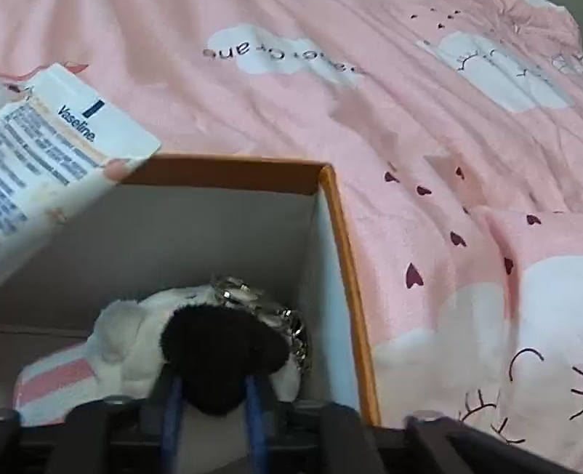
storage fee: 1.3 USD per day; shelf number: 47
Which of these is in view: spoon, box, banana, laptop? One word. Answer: Box
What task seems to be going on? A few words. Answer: Handling items in a box
Estimate how far from the lens the black pom-pom at <219, 352> is. Answer: 13.8 cm
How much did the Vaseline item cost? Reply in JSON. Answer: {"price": null, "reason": "can't tell from the photo"}
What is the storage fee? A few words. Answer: 1.3 USD per day
Is the point at <419, 123> nearer the camera than the point at <186, 237> is? Answer: no
Which is the more faraway one, the point at <27, 294> or the point at <569, 75>? Answer: the point at <569, 75>
